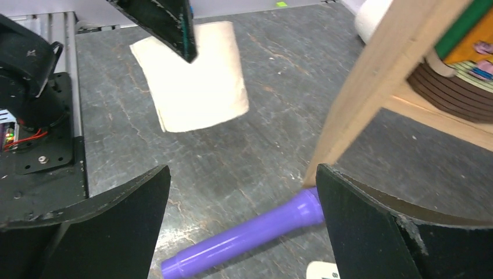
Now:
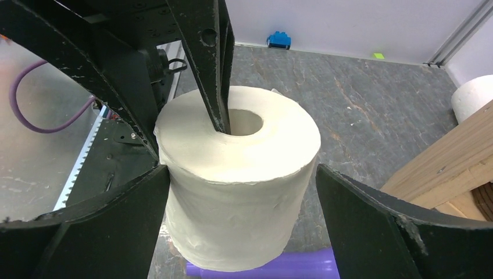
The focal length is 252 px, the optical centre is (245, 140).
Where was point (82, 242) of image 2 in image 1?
on the gripper
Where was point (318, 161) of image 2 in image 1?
[260, 117]
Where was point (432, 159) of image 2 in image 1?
[362, 71]
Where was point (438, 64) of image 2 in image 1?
[333, 0]
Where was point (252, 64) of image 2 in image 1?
hidden
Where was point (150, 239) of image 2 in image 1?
on the gripper
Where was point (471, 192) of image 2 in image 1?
[407, 80]
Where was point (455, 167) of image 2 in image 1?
[388, 59]
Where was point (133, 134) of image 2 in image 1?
[42, 157]
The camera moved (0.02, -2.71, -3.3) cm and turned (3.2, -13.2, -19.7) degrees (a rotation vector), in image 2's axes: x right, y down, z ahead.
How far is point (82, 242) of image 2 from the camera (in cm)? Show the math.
Same point in image 1: it moves with the camera, so can't triangulate
Depth by eye: about 7.0 cm
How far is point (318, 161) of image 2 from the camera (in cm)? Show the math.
Same point in image 1: (260, 117)
Lens distortion: small
With the camera's turn undone = (260, 117) rotated by (-3.2, 13.2, 19.7) degrees = (324, 147)
Shift in y = 147 - 161 = -14 px
Pixels from centre = 147 - 140 = 7 px
Depth = (focal length * move down - pixels from centre * move ahead) / shift = (252 * (-2.71) - 7 * (-3.3)) / (-14) = (-682.92 - (-23.1)) / (-14) = -659.82 / (-14) = 47.1 cm
